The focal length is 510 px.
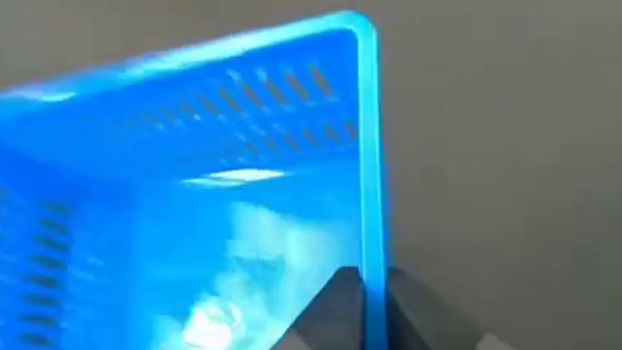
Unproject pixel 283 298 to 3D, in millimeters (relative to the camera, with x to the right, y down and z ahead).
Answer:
(-9, 40, 163)

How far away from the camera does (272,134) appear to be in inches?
6.46

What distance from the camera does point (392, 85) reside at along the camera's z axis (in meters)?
0.22

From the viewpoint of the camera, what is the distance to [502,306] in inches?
7.18

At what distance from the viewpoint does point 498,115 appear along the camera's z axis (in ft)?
0.69

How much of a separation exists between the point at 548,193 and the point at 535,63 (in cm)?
5.9

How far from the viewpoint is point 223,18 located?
23.7cm

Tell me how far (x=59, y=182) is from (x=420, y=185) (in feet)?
0.45

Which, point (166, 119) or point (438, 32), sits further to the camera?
point (438, 32)

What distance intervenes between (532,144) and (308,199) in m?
0.10

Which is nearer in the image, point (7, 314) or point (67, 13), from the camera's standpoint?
point (7, 314)

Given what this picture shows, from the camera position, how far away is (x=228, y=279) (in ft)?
0.56

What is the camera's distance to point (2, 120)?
158mm

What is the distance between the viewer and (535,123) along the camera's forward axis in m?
0.21

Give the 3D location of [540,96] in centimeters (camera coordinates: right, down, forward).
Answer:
(9.6, -3.2, 21.2)

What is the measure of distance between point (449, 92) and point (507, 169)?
41 millimetres

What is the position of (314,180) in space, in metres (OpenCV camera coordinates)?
(0.002, 0.002, 0.173)

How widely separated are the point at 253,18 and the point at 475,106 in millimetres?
106

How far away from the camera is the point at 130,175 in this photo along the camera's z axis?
0.618 feet

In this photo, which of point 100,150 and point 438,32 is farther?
point 438,32

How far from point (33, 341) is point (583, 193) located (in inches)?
8.13
